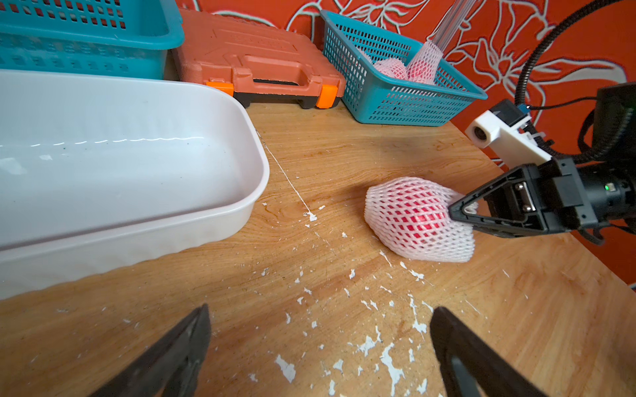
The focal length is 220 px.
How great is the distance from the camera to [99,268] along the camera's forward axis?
156 millimetres

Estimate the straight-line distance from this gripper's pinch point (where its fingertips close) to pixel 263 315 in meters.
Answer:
0.116

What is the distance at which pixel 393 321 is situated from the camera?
224 millimetres

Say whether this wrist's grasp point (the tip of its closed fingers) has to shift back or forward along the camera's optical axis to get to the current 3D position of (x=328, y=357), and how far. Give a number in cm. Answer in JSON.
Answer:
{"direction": "forward", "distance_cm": 9.1}

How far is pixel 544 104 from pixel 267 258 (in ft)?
2.343

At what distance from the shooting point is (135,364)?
0.210ft

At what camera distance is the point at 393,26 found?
595 millimetres

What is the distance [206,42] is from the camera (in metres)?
0.323

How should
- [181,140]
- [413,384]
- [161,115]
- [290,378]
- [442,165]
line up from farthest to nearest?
1. [442,165]
2. [181,140]
3. [161,115]
4. [413,384]
5. [290,378]

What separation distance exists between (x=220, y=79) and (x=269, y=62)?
0.092 metres

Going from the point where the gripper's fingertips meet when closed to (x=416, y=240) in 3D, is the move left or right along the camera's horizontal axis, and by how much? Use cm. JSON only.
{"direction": "right", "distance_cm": 10.1}

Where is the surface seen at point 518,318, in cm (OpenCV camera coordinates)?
(24.7, 14.9, 28.0)

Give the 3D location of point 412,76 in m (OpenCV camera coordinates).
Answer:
(0.224, -0.267, 0.551)

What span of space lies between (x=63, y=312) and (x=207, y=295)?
87 mm

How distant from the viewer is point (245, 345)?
17.2 cm

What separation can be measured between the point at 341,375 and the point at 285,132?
0.292 metres

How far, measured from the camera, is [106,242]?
5.24 inches

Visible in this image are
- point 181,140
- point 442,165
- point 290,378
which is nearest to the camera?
point 290,378

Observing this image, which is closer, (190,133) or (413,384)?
(413,384)

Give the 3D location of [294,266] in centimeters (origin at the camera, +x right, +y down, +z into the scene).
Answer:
(-2.8, 7.0, 22.4)

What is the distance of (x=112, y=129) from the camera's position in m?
0.227

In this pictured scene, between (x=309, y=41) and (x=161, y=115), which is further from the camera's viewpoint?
(x=309, y=41)

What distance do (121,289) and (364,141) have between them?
37.1 cm

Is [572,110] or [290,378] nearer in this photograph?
[290,378]

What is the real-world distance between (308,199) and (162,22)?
0.788 ft

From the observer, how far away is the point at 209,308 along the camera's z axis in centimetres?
17.9

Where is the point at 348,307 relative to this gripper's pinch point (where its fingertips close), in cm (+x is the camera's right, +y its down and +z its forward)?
(2.6, 5.5, 12.1)
